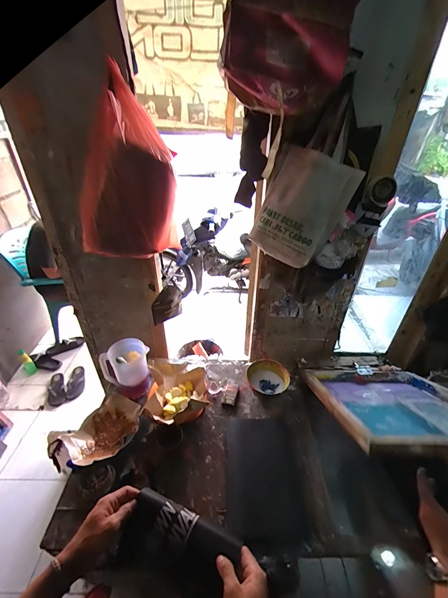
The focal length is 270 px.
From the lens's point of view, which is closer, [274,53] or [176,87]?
[274,53]

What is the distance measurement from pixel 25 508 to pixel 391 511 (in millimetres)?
1914

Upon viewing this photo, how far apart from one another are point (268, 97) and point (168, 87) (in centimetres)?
203.0

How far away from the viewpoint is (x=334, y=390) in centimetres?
102.9

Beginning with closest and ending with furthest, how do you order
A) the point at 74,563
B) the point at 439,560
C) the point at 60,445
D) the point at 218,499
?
1. the point at 74,563
2. the point at 439,560
3. the point at 218,499
4. the point at 60,445

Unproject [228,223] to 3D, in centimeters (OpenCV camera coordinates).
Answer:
(3.7, -68.3, 244.1)

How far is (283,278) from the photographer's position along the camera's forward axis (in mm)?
1070

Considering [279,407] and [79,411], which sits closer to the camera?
[279,407]

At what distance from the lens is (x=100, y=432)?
0.977m

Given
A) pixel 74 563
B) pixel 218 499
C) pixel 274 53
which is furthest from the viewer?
pixel 218 499

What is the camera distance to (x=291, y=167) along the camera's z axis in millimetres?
786

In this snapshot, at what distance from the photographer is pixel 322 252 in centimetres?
83.1

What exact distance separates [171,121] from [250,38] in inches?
90.00

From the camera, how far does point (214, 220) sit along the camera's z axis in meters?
2.212

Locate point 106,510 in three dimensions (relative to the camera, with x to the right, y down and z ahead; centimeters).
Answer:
(-20.0, 36.1, 45.8)

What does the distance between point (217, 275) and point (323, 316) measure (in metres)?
1.879

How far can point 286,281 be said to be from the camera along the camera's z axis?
1.077 metres

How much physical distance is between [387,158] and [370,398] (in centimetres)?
81.2

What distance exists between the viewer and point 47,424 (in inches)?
73.03

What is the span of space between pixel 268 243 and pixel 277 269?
0.610ft

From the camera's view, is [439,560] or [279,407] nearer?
[439,560]

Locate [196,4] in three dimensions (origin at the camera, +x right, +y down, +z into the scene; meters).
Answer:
(-0.203, -2.149, 1.957)

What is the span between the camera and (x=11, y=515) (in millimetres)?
1457
